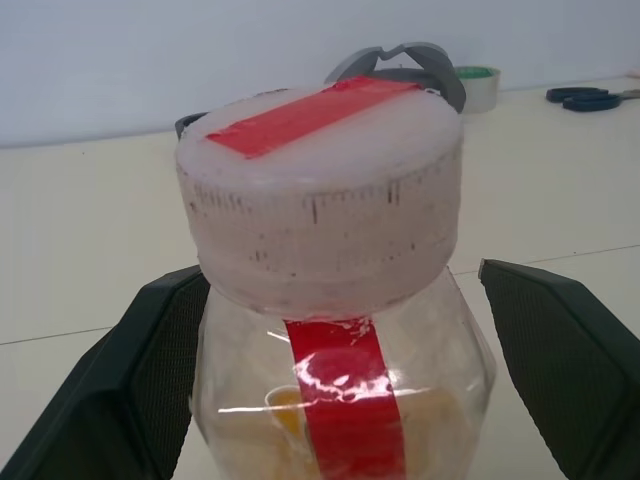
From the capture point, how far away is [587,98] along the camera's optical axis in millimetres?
471

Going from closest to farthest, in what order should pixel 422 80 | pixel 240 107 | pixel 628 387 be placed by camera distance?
1. pixel 628 387
2. pixel 240 107
3. pixel 422 80

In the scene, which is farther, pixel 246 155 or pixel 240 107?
pixel 240 107

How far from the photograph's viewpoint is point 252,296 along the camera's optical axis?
65mm

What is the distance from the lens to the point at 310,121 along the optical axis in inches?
2.58

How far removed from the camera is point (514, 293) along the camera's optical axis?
84 millimetres

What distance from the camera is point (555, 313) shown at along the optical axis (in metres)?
0.07

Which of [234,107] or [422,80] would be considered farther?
[422,80]

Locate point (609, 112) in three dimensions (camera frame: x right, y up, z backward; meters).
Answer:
(0.371, 0.170, -0.493)

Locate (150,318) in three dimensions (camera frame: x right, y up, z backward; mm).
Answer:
(-29, -13, -67)

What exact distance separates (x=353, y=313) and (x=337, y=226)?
0.053ft

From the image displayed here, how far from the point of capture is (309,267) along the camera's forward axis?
0.06 m

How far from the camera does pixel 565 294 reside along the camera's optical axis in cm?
7.1

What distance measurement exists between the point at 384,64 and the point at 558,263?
1.122 ft

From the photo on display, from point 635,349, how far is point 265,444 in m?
0.06

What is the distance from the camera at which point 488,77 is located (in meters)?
0.48

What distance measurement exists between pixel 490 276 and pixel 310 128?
0.195 ft

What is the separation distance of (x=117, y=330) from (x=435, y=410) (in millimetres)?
58

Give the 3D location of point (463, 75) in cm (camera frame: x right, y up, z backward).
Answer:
(19.6, 23.1, -53.0)

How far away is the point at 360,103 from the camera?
2.46 inches

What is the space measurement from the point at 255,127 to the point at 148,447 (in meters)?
0.06

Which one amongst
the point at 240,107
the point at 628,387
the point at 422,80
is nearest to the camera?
the point at 628,387

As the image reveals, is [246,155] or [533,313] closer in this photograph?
[246,155]
